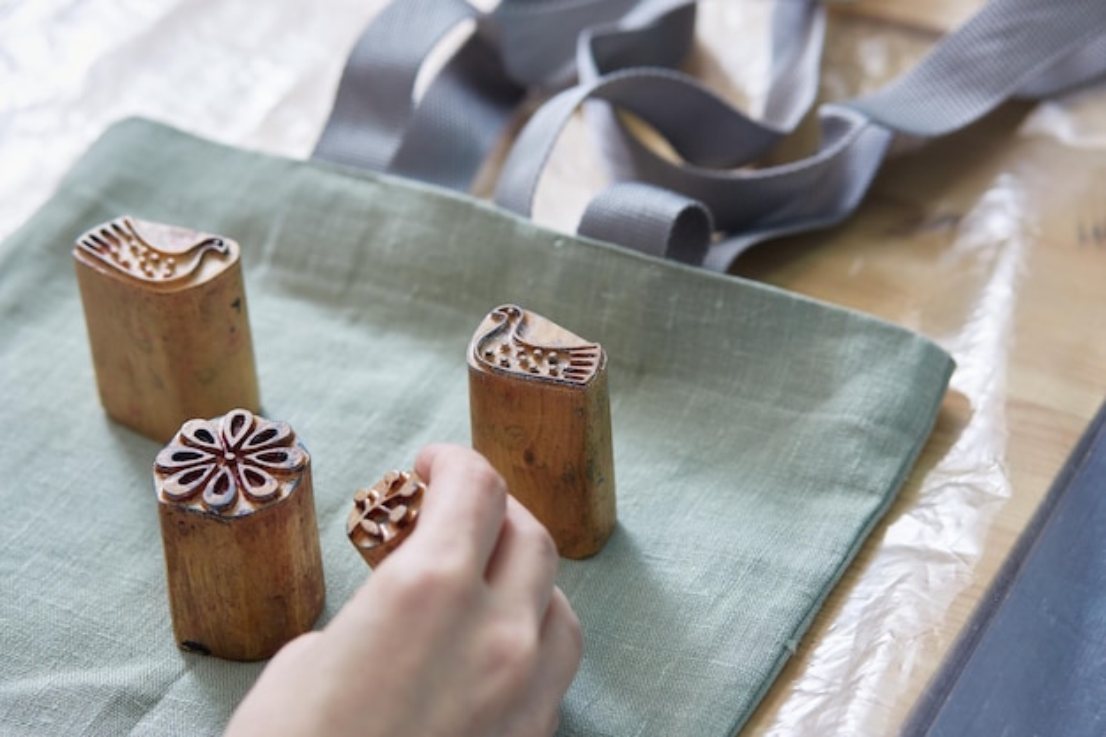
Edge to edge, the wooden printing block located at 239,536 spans 1.5 inches.
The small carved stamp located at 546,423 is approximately 1.4 inches in width.
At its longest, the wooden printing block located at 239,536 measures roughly 2.4 inches.
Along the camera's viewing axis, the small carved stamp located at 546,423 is 24.2 inches out.
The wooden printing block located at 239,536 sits 23.0 inches from the camera.
